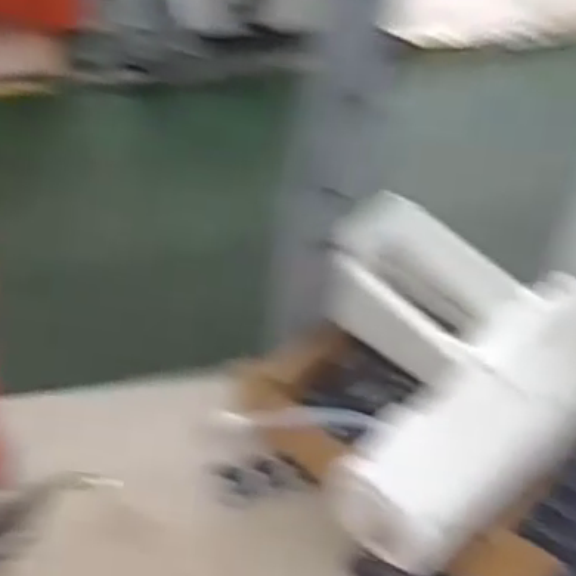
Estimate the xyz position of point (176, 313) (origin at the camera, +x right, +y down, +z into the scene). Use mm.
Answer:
(-112, 26, 910)

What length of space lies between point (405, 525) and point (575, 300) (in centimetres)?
19.5

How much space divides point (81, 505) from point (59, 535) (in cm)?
1.9

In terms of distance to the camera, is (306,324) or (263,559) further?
(306,324)

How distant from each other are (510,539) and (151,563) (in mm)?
214

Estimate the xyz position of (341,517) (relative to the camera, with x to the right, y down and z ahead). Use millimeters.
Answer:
(29, 124, 491)

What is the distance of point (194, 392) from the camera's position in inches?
24.30

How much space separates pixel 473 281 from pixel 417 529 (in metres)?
0.18

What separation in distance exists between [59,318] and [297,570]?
44.8 cm

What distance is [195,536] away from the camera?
49.7 cm

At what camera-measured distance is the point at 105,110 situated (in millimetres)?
905

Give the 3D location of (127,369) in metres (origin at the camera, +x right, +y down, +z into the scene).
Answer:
(-0.158, 0.081, 0.888)

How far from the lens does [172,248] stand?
35.83 inches

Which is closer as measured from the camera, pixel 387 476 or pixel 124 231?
pixel 387 476

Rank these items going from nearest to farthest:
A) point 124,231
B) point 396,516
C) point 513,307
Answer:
1. point 396,516
2. point 513,307
3. point 124,231

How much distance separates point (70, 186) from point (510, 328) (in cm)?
47.1

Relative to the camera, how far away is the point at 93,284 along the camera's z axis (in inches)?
34.69

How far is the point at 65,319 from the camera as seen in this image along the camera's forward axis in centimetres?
86.8

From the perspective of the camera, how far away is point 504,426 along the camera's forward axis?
1.649 feet

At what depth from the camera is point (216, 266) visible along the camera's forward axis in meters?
0.92

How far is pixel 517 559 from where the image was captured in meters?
0.54

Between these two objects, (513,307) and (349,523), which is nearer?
(349,523)

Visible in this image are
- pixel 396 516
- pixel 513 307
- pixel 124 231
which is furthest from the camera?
pixel 124 231
